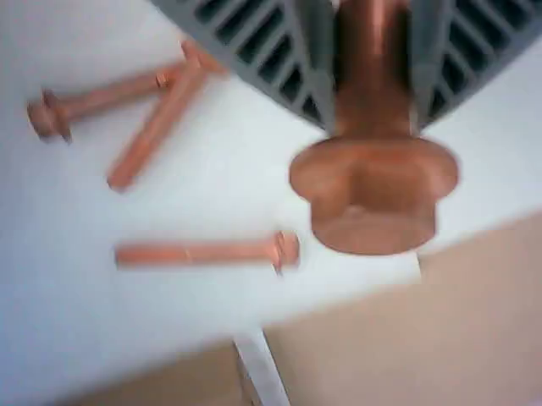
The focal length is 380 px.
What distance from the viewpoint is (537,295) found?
0.853 ft

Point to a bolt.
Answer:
(373, 190)

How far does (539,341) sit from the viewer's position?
248mm
